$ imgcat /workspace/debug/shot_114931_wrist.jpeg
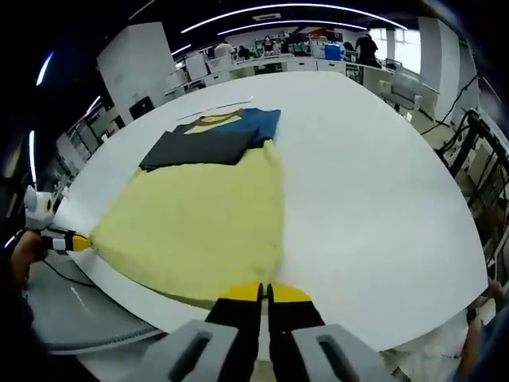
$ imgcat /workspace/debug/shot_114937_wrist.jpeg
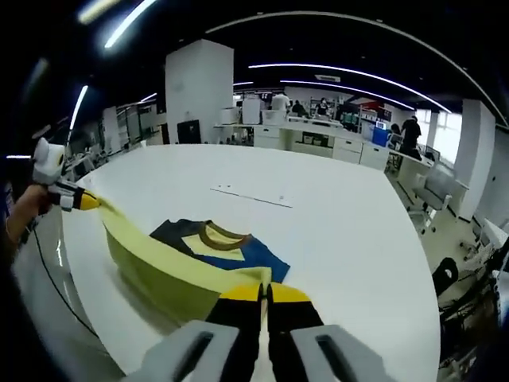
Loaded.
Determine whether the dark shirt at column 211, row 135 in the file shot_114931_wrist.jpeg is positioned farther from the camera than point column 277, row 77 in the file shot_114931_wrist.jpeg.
Nope

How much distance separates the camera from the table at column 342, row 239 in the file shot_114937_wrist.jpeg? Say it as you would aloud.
Thirty-eight centimetres

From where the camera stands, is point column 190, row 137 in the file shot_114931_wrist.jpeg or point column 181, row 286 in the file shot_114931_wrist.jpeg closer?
Point column 181, row 286 in the file shot_114931_wrist.jpeg

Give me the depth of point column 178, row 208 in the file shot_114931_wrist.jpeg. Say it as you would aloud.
Twenty-one centimetres

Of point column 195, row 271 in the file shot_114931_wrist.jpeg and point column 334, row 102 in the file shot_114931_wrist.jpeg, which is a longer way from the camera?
Point column 334, row 102 in the file shot_114931_wrist.jpeg

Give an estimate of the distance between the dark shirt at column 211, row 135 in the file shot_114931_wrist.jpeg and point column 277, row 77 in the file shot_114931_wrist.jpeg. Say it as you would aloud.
Sixty-three centimetres

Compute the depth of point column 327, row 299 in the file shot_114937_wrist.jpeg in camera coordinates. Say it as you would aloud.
Twenty-five centimetres

